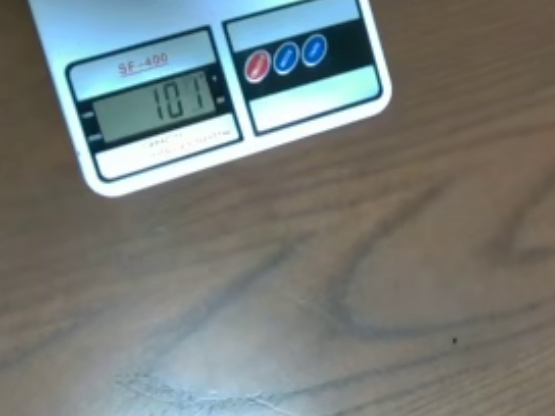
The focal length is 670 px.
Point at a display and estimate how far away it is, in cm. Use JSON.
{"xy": [176, 100], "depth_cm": 30.4}
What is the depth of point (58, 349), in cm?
29.9
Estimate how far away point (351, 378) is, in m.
0.325
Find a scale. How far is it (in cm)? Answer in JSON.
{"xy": [217, 70], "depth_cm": 30.7}
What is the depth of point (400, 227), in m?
0.338
